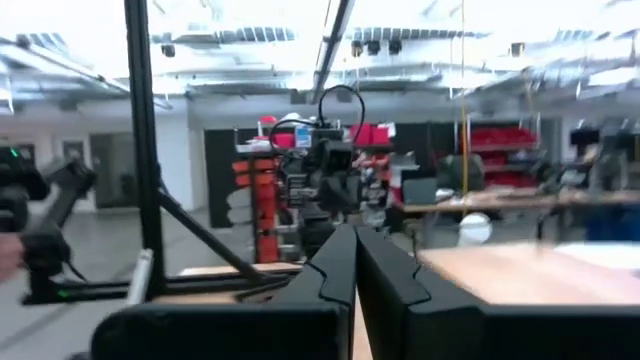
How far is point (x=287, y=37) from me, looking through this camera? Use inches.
approx. 146.4 in
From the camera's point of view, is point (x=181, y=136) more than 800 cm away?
no
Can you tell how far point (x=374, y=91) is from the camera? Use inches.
approx. 170.6 in
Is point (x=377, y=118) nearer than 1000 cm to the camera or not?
yes
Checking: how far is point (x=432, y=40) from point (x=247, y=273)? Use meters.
approx. 3.911 m
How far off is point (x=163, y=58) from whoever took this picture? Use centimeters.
approx. 401.3 cm
